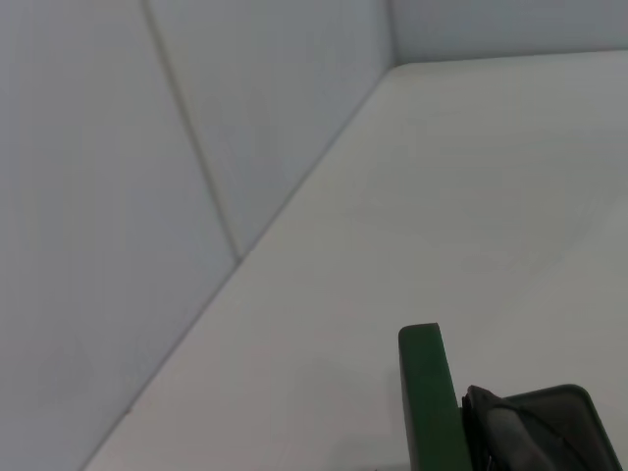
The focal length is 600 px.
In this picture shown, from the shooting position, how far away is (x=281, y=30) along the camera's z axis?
0.471 m

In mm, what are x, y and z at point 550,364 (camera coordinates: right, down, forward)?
(131, 68, 326)

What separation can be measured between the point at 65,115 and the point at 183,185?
0.099m

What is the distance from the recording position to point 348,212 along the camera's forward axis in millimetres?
483

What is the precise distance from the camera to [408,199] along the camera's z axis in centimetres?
48.0

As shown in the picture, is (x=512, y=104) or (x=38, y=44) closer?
(x=38, y=44)

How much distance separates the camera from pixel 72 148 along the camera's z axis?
0.980 ft

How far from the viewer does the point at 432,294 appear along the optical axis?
0.387 metres

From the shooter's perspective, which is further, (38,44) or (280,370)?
(280,370)

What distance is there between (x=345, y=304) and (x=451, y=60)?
0.395 meters

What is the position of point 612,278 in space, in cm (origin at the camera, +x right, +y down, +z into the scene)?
(18.4, 2.4, 36.5)

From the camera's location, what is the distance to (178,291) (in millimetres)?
387

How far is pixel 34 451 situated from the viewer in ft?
0.987

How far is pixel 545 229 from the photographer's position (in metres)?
0.416

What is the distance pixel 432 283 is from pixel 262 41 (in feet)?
0.713

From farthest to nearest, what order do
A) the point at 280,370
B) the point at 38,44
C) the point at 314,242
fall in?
the point at 314,242 > the point at 280,370 > the point at 38,44

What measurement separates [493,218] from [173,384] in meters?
0.251

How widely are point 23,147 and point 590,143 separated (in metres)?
0.416

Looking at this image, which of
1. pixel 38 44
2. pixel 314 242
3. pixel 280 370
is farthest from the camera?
pixel 314 242

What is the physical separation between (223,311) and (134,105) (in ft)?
0.505

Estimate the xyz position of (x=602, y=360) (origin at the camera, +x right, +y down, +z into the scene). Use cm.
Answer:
(15.7, 6.5, 32.0)

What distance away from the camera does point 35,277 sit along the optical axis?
0.947 ft

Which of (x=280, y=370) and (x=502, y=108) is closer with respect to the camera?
(x=280, y=370)
